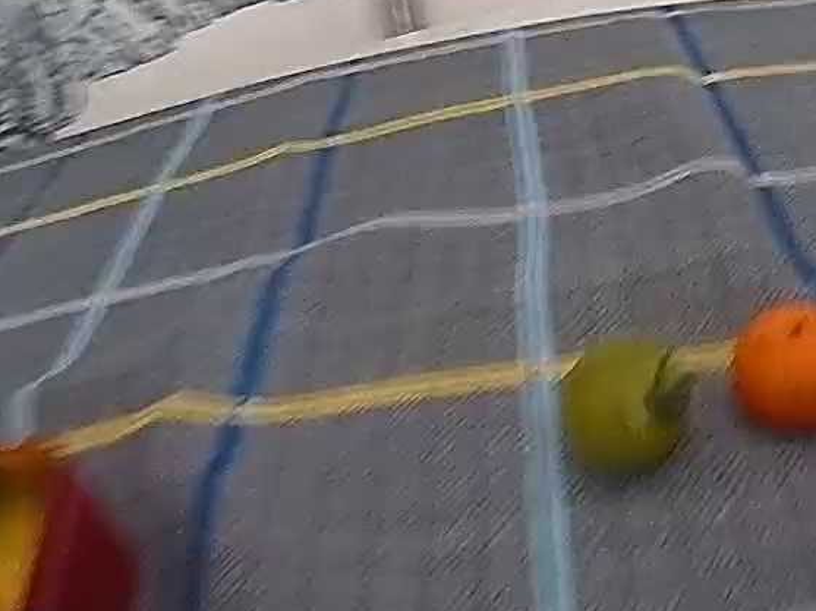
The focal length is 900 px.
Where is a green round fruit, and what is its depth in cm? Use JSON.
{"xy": [618, 400], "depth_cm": 24.1}
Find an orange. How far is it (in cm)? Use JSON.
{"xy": [797, 368], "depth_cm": 23.6}
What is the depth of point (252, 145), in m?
0.505
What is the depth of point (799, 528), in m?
0.226
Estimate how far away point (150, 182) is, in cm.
50.4
